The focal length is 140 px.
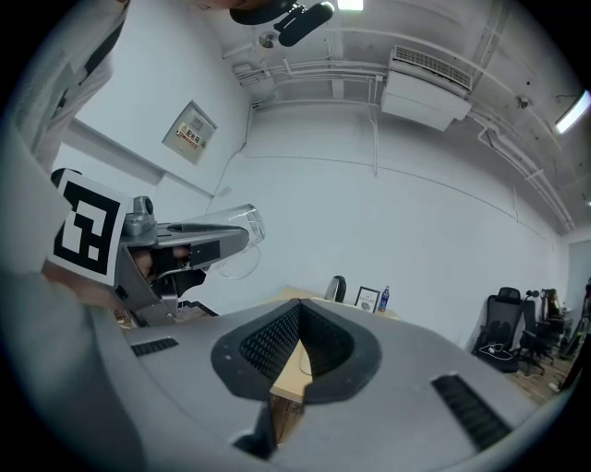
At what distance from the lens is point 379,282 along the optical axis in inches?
44.93

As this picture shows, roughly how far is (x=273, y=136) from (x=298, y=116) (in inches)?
18.37

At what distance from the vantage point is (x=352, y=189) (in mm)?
1331

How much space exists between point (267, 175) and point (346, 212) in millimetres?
1020

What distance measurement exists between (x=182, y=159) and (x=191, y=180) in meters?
0.26

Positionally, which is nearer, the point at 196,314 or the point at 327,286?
the point at 327,286

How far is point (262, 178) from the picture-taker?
1606mm

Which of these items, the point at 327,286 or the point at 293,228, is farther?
the point at 293,228

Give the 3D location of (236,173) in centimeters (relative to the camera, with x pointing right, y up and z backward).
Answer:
(-82.0, 81.3, -172.2)

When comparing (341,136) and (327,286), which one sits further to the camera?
(341,136)

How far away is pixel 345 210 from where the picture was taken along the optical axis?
1.32 m

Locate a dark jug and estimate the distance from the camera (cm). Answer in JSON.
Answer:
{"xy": [337, 288], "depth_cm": 101.4}

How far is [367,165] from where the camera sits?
1326mm

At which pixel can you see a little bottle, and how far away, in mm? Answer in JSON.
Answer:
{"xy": [383, 299], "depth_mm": 1031}

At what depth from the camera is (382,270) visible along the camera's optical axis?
115.1 centimetres

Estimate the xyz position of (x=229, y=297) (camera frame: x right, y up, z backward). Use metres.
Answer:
(-0.809, -0.761, -1.484)

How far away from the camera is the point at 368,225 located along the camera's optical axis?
48.93 inches

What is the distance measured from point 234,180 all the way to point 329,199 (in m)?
1.26

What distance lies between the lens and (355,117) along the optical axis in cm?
143.1
